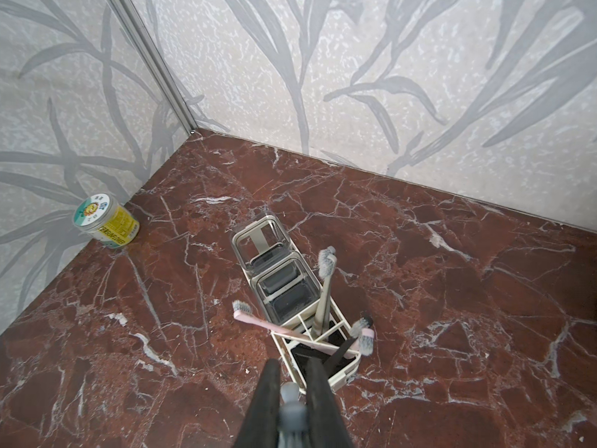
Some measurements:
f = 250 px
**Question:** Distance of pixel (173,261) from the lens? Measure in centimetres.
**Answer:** Maybe 50.0 cm.

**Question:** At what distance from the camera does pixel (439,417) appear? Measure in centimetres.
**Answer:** Around 31.7 cm.

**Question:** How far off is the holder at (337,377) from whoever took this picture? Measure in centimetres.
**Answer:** Maybe 26.4 cm.

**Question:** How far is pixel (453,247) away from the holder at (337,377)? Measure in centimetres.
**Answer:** About 29.3 cm.

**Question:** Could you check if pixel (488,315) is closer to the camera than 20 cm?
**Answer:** No

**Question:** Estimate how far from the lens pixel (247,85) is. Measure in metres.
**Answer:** Estimated at 0.558 m.

